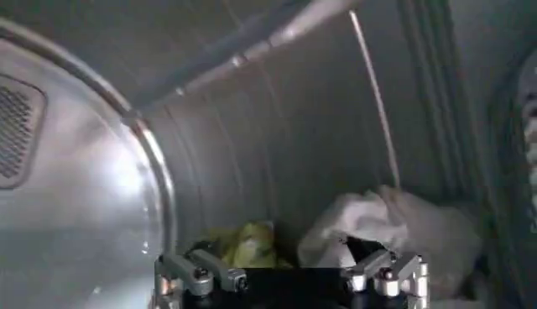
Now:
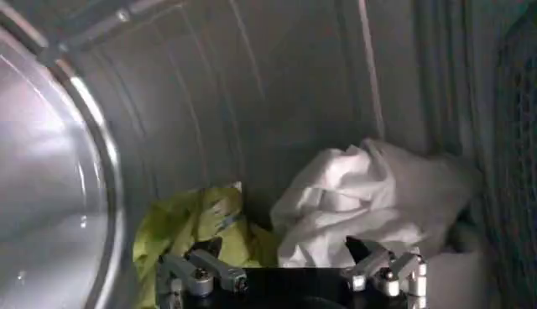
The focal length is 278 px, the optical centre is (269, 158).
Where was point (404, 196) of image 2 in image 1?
[416, 242]
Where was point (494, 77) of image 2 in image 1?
[491, 134]
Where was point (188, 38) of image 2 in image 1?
[232, 99]
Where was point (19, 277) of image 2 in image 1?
[95, 291]
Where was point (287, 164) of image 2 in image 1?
[314, 207]
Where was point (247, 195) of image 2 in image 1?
[278, 234]
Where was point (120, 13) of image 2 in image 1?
[178, 90]
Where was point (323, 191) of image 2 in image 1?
[341, 231]
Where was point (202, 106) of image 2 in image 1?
[243, 153]
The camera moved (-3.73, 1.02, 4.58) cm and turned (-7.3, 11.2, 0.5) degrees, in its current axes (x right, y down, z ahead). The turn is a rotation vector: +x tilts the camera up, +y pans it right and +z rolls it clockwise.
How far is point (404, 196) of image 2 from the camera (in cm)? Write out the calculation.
Match in image 1: (416, 242)
Lens distortion: small
With the camera's turn undone = (416, 242) rotated by (7.3, -11.2, -0.5) degrees = (350, 199)
Shift in x = 350 - 404 = -54 px
Pixels from centre = 350 - 269 = 81 px
Depth = (focal length * move right - pixels from centre * move ahead) / shift = (278 * (-3.73) - 81 * 4.58) / (-54) = (-1036.94 - 370.98) / (-54) = -1407.92 / (-54) = 26.1 cm
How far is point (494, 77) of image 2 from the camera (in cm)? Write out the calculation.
Match in image 1: (491, 134)
Lens distortion: small
With the camera's turn undone = (491, 134) rotated by (7.3, -11.2, -0.5) degrees = (416, 101)
Shift in x = 416 - 494 = -78 px
Pixels from centre = 416 - 269 = 147 px
Depth = (focal length * move right - pixels from centre * move ahead) / shift = (278 * (-3.73) - 147 * 4.58) / (-78) = (-1036.94 - 673.26) / (-78) = -1710.2 / (-78) = 21.9 cm
